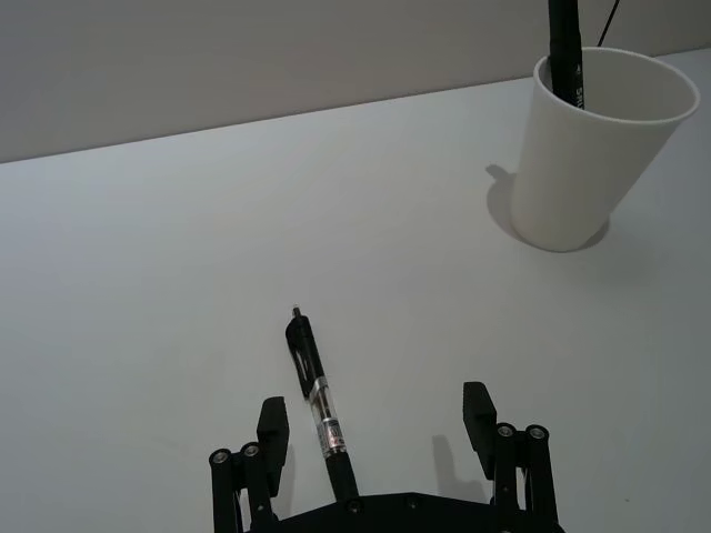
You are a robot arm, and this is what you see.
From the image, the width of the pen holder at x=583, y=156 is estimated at 8.5 centimeters.
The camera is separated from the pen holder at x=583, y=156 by 26.2 centimeters.
